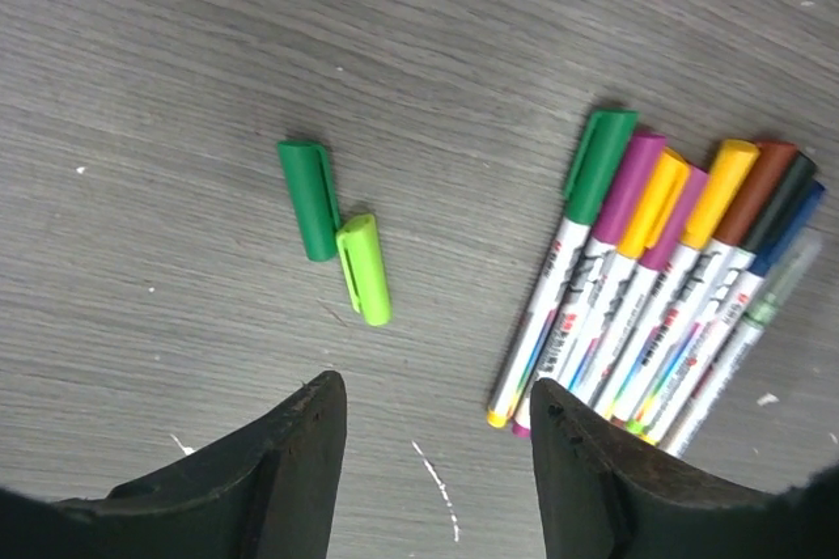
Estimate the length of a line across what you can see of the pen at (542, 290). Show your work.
Physical size ≈ 14.0 cm
Opposite edges: (489, 422), (616, 110)
Size in pixels = √((616 - 489)² + (422 - 110)²) = 337 px
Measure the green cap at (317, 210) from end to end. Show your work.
Physical size ≈ 4.1 cm
Opposite edges: (300, 142), (330, 259)
Size in pixels = √((330 - 300)² + (259 - 142)²) = 121 px
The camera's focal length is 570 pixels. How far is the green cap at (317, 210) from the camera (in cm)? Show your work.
Depth = focal length × physical size / size in pixels = 570 × 4.1 / 121 = 19.3 cm
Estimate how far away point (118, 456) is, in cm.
24.0
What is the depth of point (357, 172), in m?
0.195
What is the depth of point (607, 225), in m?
0.212
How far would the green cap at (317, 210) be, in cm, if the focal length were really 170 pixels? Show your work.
Depth = focal length × physical size / size in pixels = 170 × 4.1 / 121 = 5.8 cm
